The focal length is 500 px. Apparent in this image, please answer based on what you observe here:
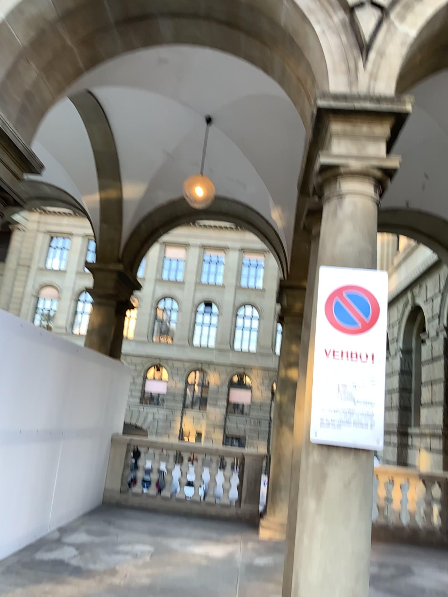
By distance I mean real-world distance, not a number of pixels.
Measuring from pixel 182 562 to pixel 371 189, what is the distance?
4055 millimetres

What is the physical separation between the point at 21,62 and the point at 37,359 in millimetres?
2593

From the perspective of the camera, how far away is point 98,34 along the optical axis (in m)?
4.42

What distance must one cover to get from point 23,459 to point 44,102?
3266mm

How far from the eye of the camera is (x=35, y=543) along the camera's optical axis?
4.83 m

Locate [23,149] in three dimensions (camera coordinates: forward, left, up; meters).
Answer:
(4.21, 1.69, 1.21)

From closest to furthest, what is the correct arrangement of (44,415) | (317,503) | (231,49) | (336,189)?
1. (317,503)
2. (336,189)
3. (231,49)
4. (44,415)

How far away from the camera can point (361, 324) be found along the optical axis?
9.47 feet

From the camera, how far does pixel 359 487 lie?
2.65 metres

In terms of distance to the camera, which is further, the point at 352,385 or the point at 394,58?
the point at 394,58

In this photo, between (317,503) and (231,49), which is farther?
(231,49)

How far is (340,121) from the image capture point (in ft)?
10.8

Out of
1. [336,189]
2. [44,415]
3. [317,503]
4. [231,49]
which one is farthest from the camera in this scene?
[44,415]

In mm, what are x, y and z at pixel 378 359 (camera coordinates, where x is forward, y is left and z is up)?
(2852, -889, -385)

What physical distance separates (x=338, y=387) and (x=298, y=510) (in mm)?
730

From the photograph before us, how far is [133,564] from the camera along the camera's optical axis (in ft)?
15.5

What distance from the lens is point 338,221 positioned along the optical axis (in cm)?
316

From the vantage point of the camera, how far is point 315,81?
376 centimetres

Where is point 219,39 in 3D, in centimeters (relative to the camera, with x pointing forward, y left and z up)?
(429, 3, 218)

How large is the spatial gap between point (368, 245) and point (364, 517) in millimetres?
1579

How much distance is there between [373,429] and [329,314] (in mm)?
682

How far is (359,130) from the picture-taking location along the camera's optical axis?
3.24 metres
